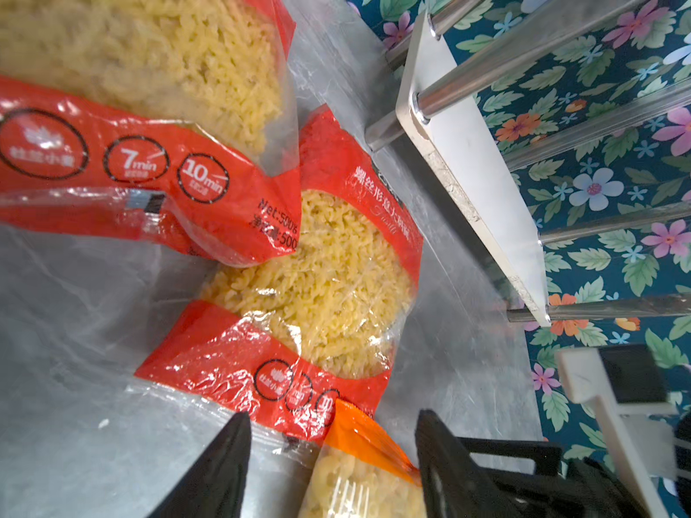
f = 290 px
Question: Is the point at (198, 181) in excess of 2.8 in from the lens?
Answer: yep

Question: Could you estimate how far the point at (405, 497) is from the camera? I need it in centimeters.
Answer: Its depth is about 21.0 cm.

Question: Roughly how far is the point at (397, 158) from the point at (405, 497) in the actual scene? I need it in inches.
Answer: roughly 12.9 in

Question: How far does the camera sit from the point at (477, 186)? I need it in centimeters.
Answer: Roughly 37.6 cm from the viewpoint.

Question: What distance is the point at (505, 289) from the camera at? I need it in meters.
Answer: About 0.616 m.

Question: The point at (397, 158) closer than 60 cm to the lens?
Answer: yep

